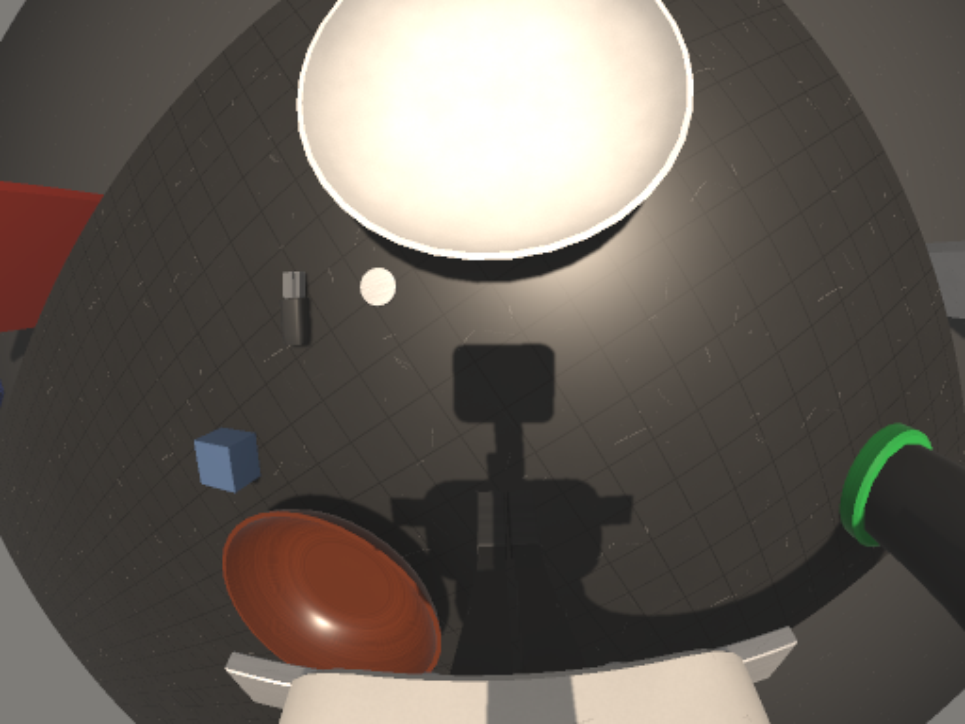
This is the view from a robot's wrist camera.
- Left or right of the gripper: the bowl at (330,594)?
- Left.
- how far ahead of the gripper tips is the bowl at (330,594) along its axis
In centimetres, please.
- 6.8 centimetres.
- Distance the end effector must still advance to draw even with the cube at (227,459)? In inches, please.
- 2.8 inches.
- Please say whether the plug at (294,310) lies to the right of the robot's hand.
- No.
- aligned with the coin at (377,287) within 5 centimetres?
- No.
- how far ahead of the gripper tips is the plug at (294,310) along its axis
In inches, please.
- 3.9 inches.
